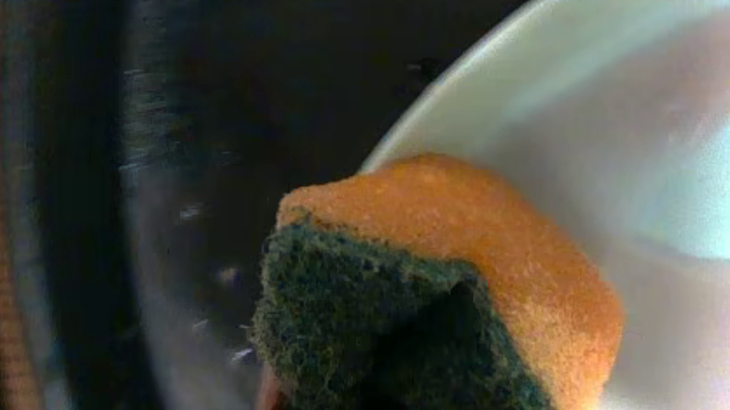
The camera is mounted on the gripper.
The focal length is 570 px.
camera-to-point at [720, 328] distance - 9.8 centimeters.
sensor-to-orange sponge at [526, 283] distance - 8.9 centimeters.
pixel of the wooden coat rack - No wooden coat rack in view.
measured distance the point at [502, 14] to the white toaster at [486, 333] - Not in the image.
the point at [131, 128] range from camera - 10.7 centimeters.
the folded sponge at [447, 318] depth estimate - 8.8 centimeters.
